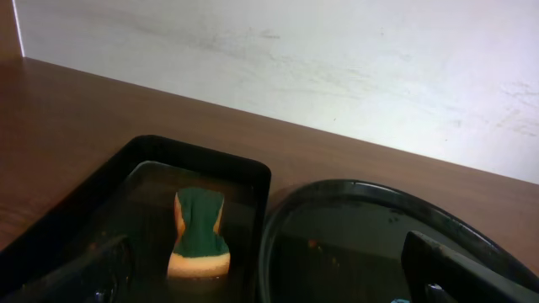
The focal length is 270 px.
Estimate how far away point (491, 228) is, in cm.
44.9
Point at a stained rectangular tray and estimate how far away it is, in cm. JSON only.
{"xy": [119, 205], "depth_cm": 30.0}
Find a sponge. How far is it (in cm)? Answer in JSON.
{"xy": [199, 260], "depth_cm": 24.1}
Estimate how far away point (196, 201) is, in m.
0.295
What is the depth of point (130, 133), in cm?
43.0
